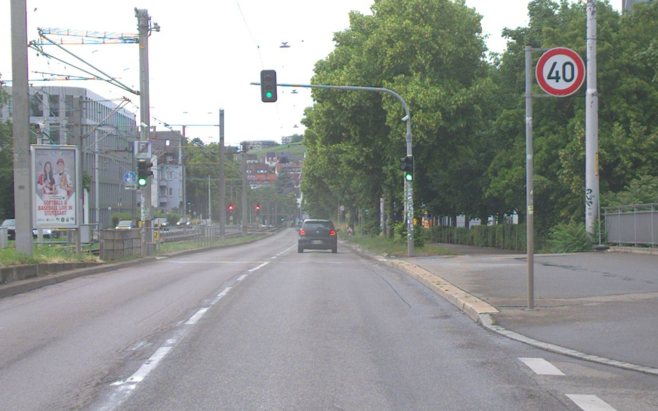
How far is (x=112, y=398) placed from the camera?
12227mm

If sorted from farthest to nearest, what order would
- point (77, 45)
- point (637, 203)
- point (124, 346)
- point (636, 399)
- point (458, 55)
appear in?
point (458, 55)
point (77, 45)
point (637, 203)
point (124, 346)
point (636, 399)

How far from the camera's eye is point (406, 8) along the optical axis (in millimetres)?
61721

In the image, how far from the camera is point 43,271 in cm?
2976

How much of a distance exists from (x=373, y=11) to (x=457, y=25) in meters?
11.2

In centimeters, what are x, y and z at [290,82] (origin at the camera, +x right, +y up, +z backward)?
(-125, 393, -5342)

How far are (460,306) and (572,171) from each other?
1257 inches

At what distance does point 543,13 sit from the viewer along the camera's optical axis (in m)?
59.4

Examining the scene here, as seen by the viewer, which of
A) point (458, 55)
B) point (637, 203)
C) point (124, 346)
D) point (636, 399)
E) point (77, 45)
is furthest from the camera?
point (458, 55)

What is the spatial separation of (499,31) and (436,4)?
127 inches

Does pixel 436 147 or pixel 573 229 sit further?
pixel 436 147

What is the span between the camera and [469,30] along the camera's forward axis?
205 feet

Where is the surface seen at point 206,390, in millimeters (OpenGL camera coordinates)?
(-957, -1445, -13012)

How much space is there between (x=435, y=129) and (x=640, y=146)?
302 inches

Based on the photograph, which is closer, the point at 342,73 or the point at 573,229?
the point at 573,229

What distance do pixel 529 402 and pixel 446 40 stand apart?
4796 centimetres

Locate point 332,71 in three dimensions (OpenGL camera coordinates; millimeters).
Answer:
(150, 5033, -62854)

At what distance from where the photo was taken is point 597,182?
5199 cm

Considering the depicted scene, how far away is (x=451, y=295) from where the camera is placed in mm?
25600

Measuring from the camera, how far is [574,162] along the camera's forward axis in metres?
54.2

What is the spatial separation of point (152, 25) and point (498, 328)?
3696 centimetres

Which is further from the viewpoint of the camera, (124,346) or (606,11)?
(606,11)

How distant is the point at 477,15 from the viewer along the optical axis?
206 ft
